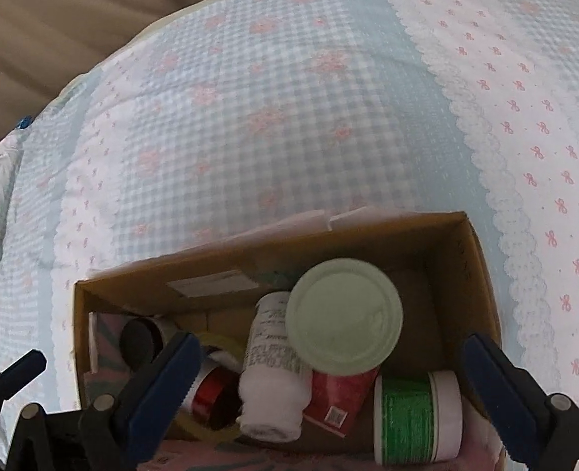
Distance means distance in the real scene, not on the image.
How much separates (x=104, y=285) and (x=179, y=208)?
0.127 meters

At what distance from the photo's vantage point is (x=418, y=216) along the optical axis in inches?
6.21

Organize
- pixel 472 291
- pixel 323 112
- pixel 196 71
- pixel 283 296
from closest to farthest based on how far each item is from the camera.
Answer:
pixel 472 291
pixel 283 296
pixel 323 112
pixel 196 71

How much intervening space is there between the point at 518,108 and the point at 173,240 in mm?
391

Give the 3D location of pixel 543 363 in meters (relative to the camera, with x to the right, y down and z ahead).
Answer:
(0.201, 0.103, 0.168)

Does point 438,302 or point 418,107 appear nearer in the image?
point 438,302

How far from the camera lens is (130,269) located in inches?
8.09

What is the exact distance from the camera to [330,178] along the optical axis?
0.275 metres

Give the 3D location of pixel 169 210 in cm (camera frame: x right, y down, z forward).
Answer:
(-13.7, -2.9, 32.9)

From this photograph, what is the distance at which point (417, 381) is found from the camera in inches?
6.58

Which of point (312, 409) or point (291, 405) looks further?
point (312, 409)

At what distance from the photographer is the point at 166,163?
352 mm

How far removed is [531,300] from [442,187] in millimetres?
125

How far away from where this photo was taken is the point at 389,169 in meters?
0.259

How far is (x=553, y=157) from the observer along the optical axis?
0.208 meters

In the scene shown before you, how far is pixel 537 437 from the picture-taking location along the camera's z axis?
0.143ft

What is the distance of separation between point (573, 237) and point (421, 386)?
194 millimetres

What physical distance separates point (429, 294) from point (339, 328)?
0.318 feet

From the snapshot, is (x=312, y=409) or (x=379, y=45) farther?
(x=379, y=45)

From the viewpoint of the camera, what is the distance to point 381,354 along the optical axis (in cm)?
15.4

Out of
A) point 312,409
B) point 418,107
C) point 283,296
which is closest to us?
point 312,409

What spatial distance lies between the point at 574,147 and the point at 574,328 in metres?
0.182

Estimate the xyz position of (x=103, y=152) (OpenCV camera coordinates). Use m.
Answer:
(-0.302, -0.132, 0.414)
